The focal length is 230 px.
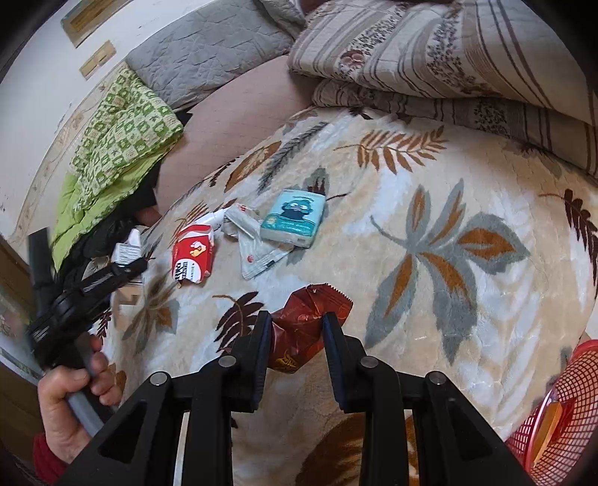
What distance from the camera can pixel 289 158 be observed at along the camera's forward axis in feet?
1.24

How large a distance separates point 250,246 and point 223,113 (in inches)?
19.41

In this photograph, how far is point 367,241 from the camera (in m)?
0.20

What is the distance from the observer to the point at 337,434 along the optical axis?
11.5 cm

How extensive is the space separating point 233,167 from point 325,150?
25.7cm

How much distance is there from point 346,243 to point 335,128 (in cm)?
27.7

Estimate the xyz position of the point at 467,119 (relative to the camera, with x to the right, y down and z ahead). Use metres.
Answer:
(0.261, -0.211, 0.226)

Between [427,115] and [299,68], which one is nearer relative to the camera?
[427,115]

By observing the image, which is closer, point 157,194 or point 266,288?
point 266,288

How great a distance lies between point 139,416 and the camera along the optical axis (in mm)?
46

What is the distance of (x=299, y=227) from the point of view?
221 mm

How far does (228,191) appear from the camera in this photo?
1.370ft

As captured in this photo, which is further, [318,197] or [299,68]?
[299,68]

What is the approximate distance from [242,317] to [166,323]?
133mm

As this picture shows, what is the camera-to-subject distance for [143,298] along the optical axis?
32.4 cm

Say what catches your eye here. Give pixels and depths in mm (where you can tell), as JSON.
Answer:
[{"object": "red mesh basket", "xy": [553, 408]}, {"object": "crumpled dark-red snack wrapper", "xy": [310, 322], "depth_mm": 110}]

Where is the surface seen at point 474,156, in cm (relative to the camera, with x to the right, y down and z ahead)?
(21.4, -12.2, 19.1)

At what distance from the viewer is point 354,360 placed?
78mm
